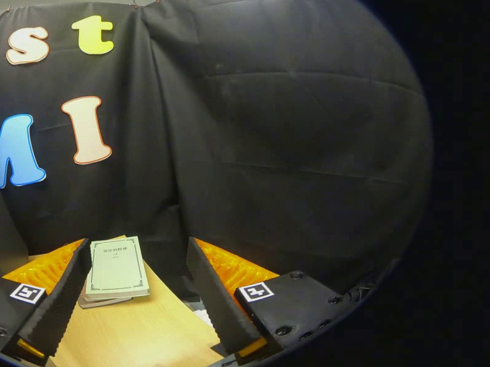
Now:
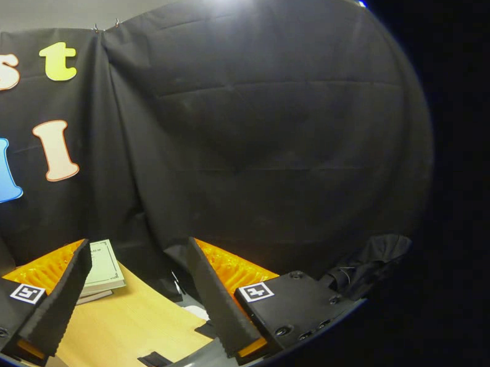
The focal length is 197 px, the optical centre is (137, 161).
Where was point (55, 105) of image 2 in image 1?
[88, 81]
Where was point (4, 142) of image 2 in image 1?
[27, 119]
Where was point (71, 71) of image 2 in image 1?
[107, 45]
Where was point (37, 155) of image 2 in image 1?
[66, 134]
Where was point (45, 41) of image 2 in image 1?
[79, 14]
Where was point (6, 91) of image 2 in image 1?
[33, 64]
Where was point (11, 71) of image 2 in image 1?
[39, 44]
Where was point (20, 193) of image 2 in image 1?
[42, 176]
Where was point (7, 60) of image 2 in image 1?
[35, 33]
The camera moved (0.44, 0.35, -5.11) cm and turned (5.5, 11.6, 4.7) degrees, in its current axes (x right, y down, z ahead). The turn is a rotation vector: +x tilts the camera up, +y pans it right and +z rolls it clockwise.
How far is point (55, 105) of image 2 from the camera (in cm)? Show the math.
In image 1: (88, 81)
Lens distortion: too large to triangulate
Depth by eye: about 34.7 cm
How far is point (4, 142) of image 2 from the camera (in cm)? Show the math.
In image 1: (27, 119)
Lens distortion: too large to triangulate
Depth by eye: about 28.0 cm
